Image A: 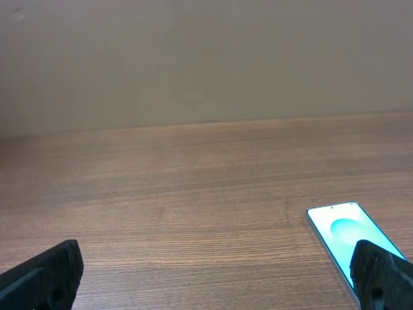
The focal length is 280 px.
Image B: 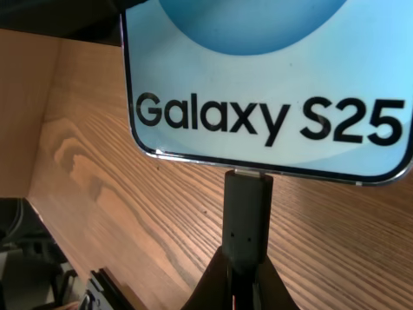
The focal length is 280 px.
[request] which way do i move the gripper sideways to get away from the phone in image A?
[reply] left
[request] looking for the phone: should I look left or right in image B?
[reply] right
